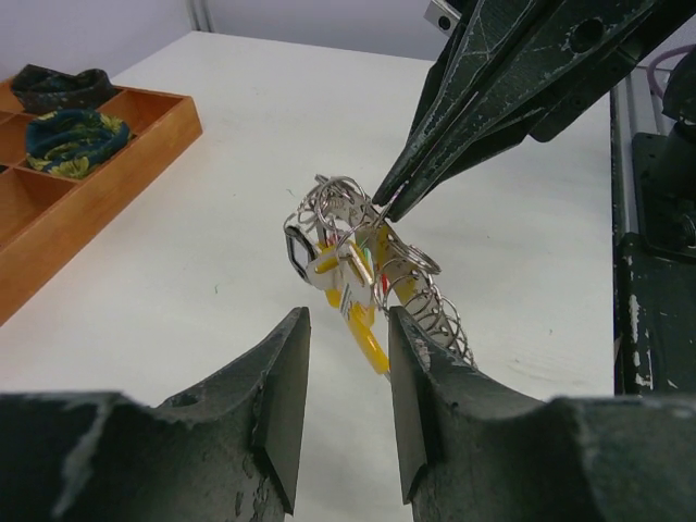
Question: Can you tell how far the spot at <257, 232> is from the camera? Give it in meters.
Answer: 0.399m

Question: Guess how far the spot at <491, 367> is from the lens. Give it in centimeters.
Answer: 30.0cm

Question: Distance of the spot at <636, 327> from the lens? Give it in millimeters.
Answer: 316mm

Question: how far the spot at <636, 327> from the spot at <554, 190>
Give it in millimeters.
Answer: 168mm

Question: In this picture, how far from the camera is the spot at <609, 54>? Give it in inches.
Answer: 5.6in

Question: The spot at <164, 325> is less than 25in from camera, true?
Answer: Yes

